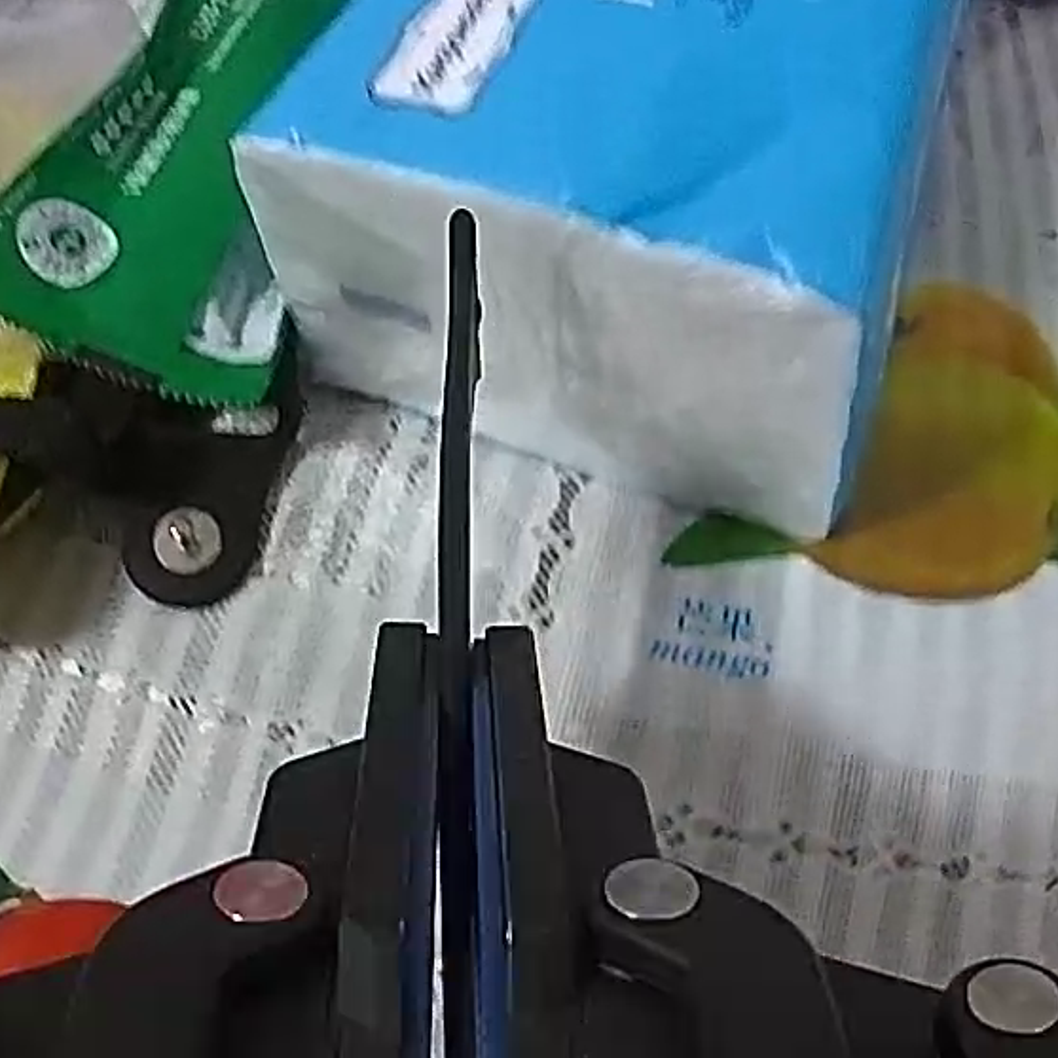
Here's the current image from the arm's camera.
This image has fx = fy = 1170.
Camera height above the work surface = 15.5 cm
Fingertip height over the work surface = 3.1 cm
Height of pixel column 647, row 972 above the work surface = 7.2 cm
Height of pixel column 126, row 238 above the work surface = 2.8 cm
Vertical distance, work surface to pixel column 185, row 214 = 2.4 cm
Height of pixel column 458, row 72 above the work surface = 5.7 cm
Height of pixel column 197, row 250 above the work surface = 2.2 cm
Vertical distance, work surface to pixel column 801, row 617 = 0.0 cm
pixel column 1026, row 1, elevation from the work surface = 0.0 cm
